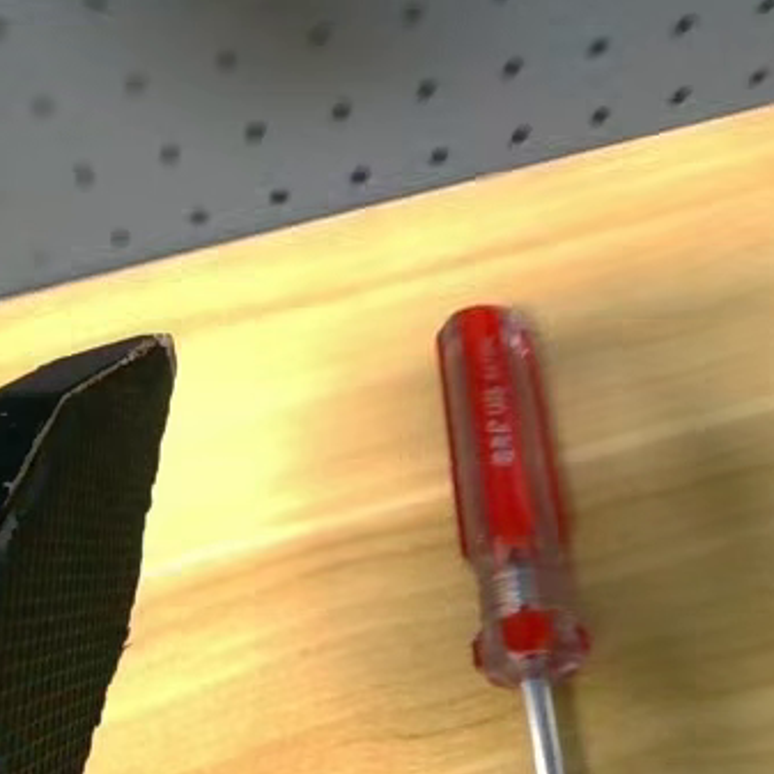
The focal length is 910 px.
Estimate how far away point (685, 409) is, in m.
0.212
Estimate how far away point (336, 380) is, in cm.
23.5
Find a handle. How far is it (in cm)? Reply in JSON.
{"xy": [504, 476], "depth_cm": 19.3}
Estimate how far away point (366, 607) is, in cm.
19.3
